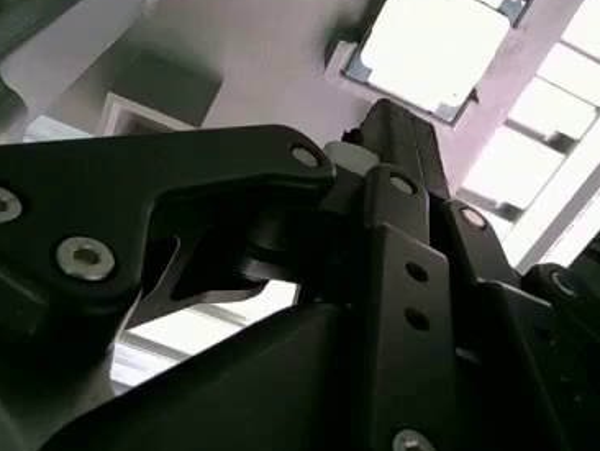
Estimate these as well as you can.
Looking at this photo, what's the depth of the spot at (322, 446)? (in mm) -> Looks like 72 mm.
which one closer to camera, the spot at (10, 420) or the spot at (564, 351)? -> The spot at (10, 420) is closest.
Which of these is closer to the viewer: the spot at (197, 154) or the spot at (174, 441)? -> Pretty sure it's the spot at (174, 441).
How much is the distance from the spot at (31, 318) to the spot at (564, 351)? (in mm) -> They're about 70 mm apart.
How far off is the spot at (13, 400) from whoever took this picture? (in mm) -> Close to 72 mm.
For this image, determine the depth of the spot at (31, 318). (in mm) -> I'd estimate 73 mm.
